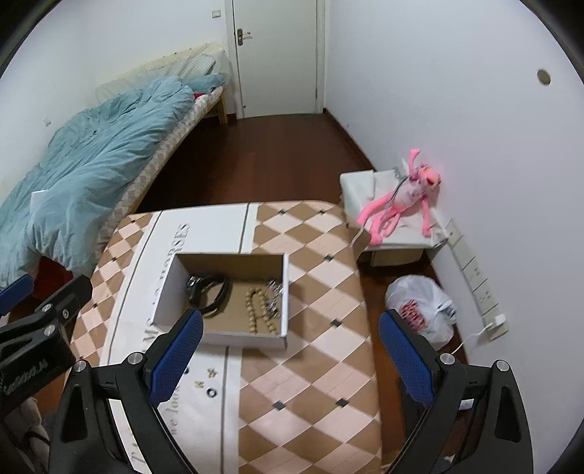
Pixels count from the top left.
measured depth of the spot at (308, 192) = 124.3 cm
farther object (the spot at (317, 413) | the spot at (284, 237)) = The spot at (284, 237)
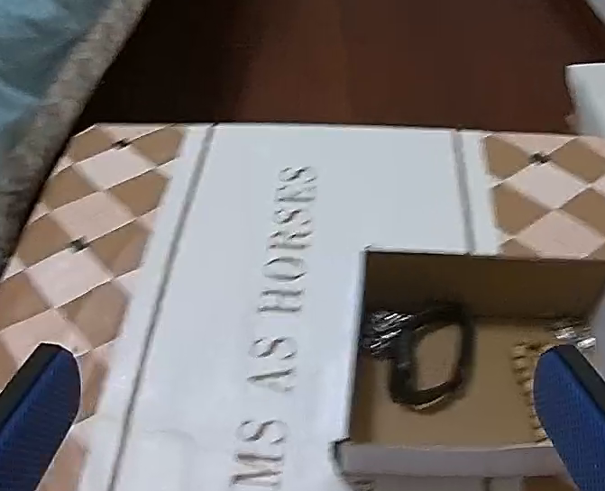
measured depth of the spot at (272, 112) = 121.5 cm
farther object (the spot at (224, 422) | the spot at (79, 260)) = The spot at (79, 260)
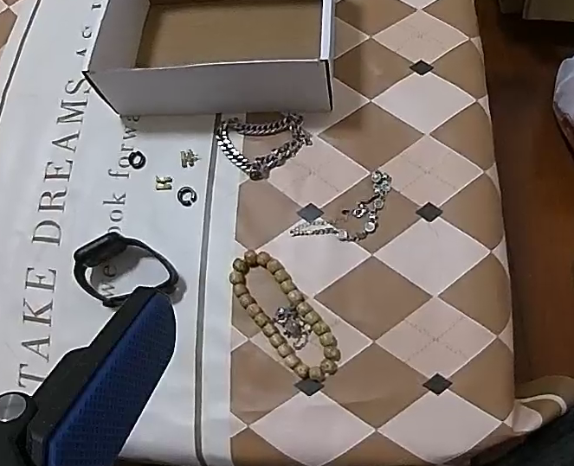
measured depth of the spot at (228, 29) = 43.3 cm
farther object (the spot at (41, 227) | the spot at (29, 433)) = The spot at (41, 227)
